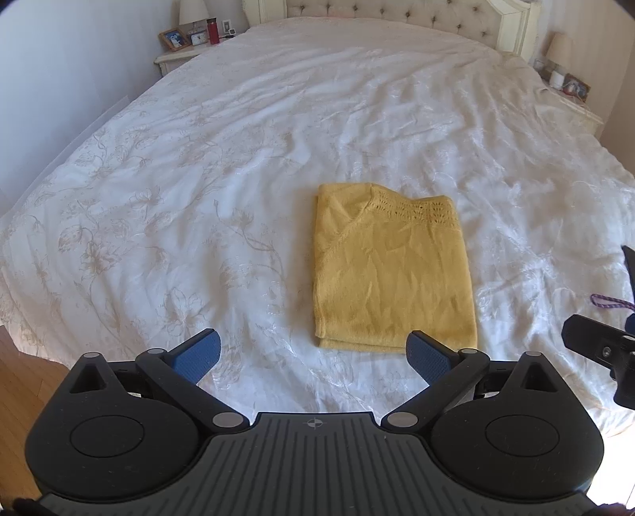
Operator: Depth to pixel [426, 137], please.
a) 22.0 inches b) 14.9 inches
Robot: a)
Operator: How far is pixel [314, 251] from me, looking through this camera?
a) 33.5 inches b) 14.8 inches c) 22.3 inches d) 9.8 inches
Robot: b)
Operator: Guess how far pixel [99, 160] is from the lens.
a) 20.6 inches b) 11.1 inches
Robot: a)
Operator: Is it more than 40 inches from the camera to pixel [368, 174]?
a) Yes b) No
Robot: b)
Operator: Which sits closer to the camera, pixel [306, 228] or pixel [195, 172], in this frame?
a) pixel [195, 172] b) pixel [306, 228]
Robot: b)
